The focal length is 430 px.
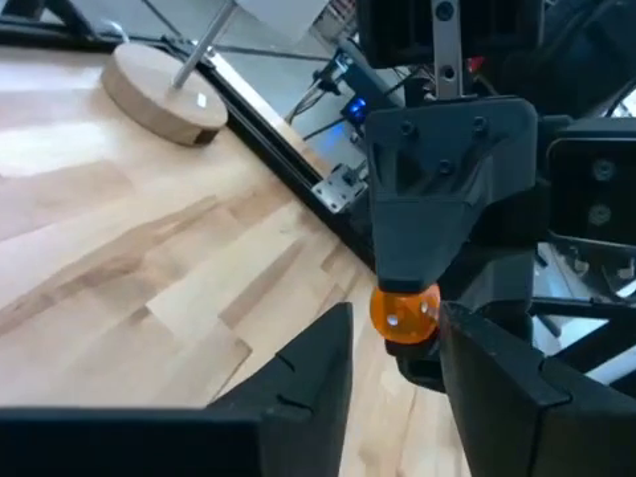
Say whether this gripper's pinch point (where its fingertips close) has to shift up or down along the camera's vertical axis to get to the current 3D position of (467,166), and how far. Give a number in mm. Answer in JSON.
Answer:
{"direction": "up", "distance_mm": 43}

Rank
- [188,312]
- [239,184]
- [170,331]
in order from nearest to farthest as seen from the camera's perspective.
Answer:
[170,331] → [188,312] → [239,184]

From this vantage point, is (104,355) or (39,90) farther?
(39,90)

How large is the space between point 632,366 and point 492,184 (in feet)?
14.350

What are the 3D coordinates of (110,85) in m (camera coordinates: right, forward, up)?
(-0.220, 0.481, 0.164)

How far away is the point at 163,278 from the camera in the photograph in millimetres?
367

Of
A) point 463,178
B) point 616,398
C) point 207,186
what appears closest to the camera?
point 616,398

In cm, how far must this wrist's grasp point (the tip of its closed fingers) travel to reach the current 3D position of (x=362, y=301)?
44.7

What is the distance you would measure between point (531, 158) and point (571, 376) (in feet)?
0.301

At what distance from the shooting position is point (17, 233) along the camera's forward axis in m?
0.311

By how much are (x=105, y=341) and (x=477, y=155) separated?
272mm

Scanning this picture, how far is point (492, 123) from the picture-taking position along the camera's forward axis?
0.134m

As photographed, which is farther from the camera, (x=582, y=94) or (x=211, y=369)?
(x=211, y=369)

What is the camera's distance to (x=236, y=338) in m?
0.374

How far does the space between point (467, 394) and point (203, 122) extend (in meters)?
0.489

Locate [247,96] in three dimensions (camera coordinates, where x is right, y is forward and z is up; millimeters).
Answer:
(-115, 723, 235)

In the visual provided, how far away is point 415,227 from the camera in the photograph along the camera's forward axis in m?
0.115

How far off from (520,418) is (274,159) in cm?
57.9

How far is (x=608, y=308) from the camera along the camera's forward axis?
0.535 metres

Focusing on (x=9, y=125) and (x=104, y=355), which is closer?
(x=104, y=355)

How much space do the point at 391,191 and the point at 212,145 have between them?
0.469m

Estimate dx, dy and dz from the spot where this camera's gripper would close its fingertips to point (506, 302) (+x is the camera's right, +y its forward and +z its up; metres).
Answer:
(0.051, 0.048, -0.004)

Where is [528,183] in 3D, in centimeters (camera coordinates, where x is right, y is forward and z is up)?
(7.1, 13.8, 1.9)

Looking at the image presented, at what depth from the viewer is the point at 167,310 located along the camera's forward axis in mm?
348

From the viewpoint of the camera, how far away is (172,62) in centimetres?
55.9

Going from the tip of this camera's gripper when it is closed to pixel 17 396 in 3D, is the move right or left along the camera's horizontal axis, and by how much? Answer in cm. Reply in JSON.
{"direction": "left", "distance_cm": 18.3}

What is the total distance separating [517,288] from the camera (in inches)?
6.06
